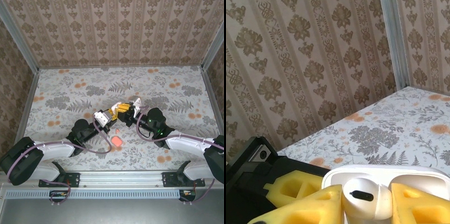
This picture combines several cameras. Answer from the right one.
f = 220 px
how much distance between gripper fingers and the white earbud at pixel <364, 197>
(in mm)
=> 12 mm
